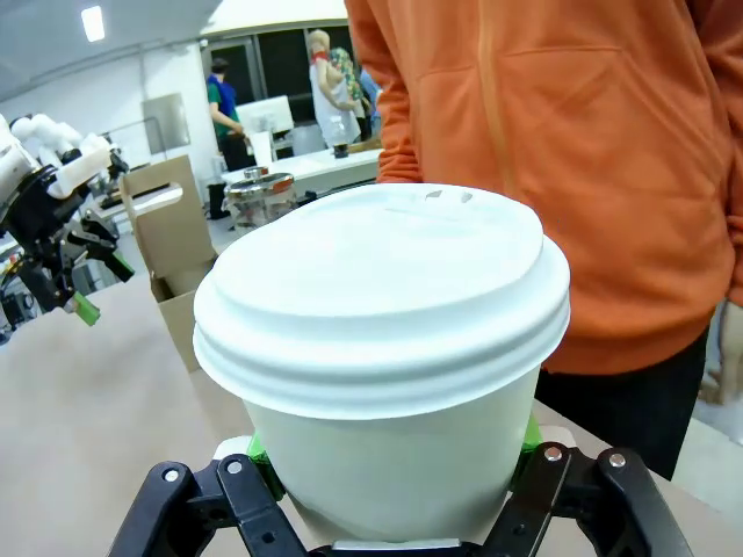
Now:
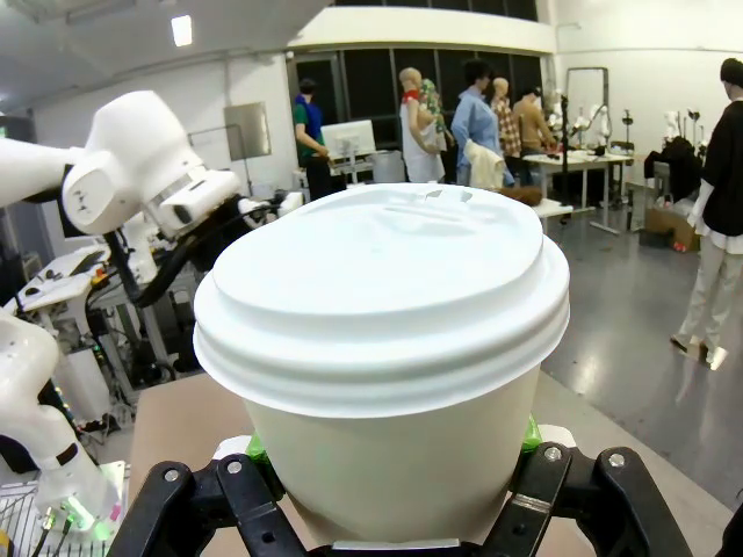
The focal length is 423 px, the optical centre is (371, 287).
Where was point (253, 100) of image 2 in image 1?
[170, 91]
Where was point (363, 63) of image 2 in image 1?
[278, 44]
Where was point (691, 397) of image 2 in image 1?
hidden
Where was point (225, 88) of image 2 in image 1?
[141, 82]
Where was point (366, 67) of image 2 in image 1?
[280, 48]
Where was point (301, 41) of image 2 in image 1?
[214, 27]
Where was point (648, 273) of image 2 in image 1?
hidden
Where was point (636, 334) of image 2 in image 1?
hidden
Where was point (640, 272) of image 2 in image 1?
hidden
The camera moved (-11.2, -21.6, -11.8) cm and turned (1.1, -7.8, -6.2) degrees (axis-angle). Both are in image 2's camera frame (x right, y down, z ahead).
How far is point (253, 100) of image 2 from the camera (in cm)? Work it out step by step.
Same point in image 1: (170, 91)
Lens distortion: too large to triangulate
Depth ≈ 547.0 cm
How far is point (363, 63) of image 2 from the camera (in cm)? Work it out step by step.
Same point in image 1: (278, 44)
Lens distortion: too large to triangulate
Depth ≈ 576.8 cm
